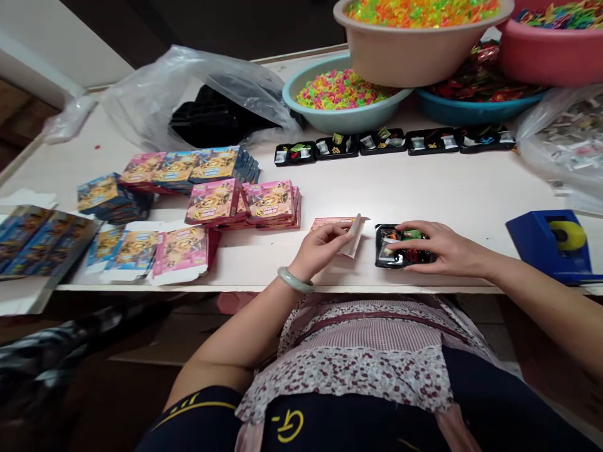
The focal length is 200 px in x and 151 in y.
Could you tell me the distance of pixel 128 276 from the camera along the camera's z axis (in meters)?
0.528

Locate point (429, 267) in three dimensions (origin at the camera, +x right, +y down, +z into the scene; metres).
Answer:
(0.184, 0.079, 0.262)

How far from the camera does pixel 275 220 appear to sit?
17.45 inches

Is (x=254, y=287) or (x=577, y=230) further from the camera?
(x=254, y=287)

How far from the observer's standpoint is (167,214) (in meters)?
0.607

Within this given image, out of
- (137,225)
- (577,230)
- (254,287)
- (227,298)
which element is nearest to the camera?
(577,230)

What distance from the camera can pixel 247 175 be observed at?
0.532m

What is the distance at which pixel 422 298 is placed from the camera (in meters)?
0.357

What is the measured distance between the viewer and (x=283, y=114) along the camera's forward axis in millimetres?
491

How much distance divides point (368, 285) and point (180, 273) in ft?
1.239

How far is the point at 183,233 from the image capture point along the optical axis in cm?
49.4

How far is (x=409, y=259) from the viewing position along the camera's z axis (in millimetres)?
300

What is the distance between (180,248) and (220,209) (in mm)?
161

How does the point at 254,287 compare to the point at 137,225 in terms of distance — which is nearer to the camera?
the point at 254,287

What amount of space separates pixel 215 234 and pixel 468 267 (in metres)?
0.498

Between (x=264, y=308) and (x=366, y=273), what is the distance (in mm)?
191

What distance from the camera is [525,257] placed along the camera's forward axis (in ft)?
0.926

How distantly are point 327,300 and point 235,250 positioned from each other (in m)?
0.252

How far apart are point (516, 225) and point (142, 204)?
0.871 m

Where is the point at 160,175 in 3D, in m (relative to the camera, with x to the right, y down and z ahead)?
(-0.319, -0.154, 0.521)

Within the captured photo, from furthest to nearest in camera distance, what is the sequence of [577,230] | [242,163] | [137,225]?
[137,225]
[242,163]
[577,230]

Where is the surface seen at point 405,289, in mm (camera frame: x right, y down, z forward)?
(179, 144, 320)
